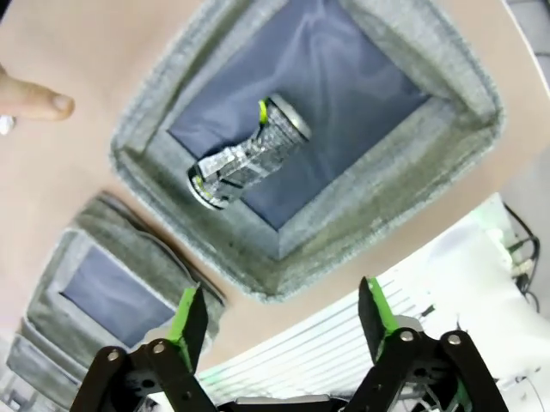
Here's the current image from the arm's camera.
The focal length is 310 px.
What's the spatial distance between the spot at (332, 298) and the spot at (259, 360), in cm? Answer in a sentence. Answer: I'd say 39.3 centimetres.
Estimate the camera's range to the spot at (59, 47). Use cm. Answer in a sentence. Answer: The spot at (59, 47) sits about 26.7 centimetres away.
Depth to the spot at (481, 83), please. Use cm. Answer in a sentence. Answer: Its depth is about 18.4 centimetres.
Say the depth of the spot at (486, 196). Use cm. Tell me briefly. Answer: 31.1 centimetres.
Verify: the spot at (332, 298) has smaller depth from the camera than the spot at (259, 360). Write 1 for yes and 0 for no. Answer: 1
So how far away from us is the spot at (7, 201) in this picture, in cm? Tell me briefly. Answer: 37.3 centimetres, roughly.
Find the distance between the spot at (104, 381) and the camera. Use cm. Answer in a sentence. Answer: It's about 7.7 centimetres away.
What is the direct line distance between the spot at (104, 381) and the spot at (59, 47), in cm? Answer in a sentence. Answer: That's roughly 36.5 centimetres.
